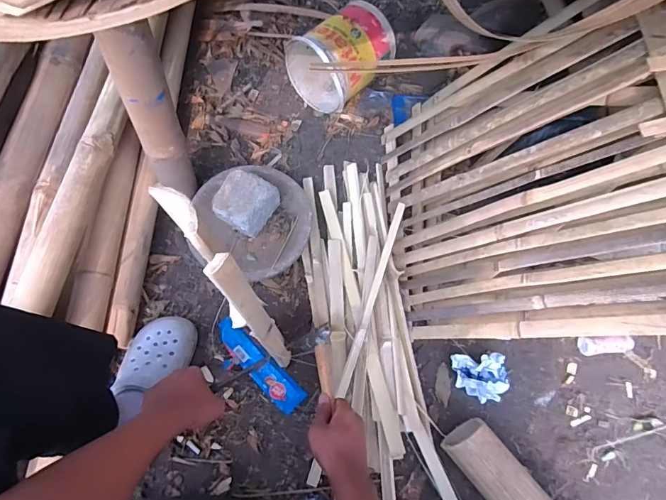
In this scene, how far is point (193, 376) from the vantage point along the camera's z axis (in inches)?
22.42

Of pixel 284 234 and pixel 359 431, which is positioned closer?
pixel 359 431

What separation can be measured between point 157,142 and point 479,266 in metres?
0.577

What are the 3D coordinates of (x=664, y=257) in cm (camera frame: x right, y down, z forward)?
(39.0, 0.8, 51.7)

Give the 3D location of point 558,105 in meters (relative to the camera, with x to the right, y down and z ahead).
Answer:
(0.347, -0.224, 0.659)

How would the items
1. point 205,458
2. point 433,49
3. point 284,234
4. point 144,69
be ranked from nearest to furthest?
point 144,69, point 205,458, point 284,234, point 433,49

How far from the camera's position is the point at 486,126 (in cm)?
74.4

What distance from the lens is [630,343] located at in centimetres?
80.3

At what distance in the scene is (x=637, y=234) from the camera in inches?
21.47

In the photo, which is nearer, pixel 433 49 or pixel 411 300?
pixel 411 300

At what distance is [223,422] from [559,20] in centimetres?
90.4

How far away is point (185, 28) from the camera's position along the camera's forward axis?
96.3 centimetres

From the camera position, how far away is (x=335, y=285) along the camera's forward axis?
0.830 meters

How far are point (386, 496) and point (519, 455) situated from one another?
0.818 ft

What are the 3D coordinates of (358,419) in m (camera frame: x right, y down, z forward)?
(0.034, 0.234, 0.590)

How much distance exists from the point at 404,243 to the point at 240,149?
0.430m

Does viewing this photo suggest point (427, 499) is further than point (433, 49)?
No

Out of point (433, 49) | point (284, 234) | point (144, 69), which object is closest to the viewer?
point (144, 69)

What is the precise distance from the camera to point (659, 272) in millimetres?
519

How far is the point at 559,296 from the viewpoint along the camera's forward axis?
598 mm

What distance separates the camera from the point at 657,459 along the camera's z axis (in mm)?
767

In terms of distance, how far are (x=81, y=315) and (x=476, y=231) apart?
0.695 metres

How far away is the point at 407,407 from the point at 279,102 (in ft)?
2.398
